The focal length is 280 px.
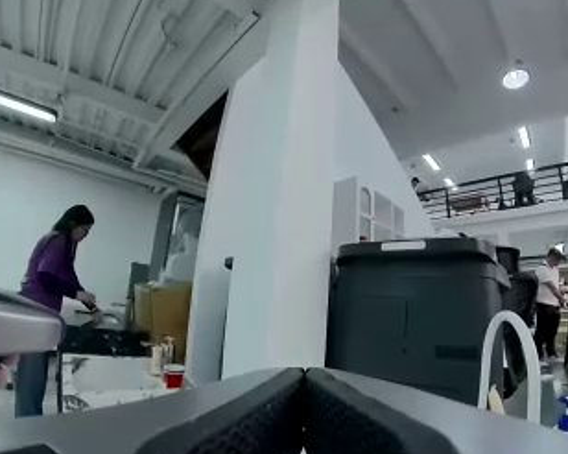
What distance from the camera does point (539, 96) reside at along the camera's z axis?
12.574ft

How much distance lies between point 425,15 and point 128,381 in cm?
545.0

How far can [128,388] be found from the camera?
100.7 cm

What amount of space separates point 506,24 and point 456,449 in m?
5.68

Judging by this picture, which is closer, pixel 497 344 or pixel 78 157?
pixel 497 344

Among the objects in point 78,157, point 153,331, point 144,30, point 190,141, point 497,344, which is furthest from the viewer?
point 78,157

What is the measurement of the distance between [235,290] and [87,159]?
12.981 feet

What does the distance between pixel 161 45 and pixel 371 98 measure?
4156mm

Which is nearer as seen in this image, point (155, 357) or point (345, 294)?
point (345, 294)

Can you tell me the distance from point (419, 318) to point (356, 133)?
2.56 metres

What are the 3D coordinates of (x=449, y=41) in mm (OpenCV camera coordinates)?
(2742, -3183, 3776)

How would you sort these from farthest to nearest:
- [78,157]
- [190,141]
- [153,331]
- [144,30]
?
1. [78,157]
2. [190,141]
3. [144,30]
4. [153,331]

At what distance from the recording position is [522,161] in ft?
14.81

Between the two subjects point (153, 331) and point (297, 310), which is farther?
point (153, 331)

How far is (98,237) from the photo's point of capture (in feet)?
12.00

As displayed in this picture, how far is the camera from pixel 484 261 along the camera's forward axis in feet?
2.31

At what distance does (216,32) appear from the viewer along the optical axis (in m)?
1.91

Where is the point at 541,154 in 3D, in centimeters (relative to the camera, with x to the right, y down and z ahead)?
(513.5, -151.5, 423.3)

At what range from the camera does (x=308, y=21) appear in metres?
1.05

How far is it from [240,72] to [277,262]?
5.806 ft

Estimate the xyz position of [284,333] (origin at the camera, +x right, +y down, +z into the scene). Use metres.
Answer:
(0.000, 0.296, 0.749)

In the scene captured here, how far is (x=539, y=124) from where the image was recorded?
411.3 centimetres

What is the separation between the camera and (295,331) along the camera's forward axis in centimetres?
77.5
